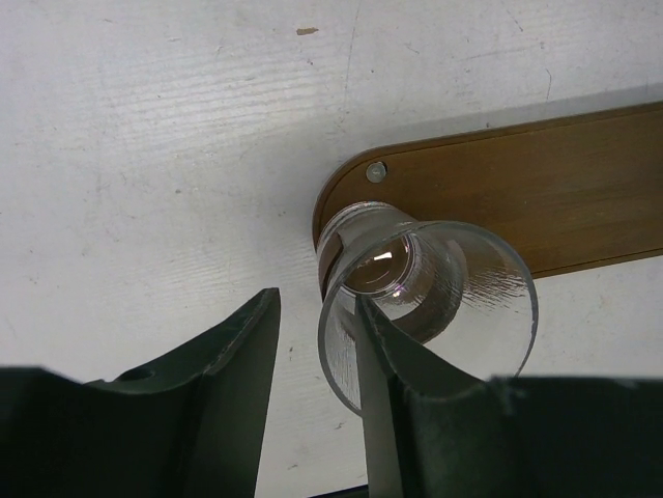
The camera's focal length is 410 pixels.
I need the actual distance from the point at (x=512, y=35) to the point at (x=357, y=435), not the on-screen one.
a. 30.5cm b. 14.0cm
a
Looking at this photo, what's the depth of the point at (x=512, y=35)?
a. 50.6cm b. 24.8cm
b
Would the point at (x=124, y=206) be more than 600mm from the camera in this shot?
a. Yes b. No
b
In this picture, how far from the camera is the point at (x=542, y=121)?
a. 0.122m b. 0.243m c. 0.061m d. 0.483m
b
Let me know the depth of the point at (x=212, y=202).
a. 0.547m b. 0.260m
b
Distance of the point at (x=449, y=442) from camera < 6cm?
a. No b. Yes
b
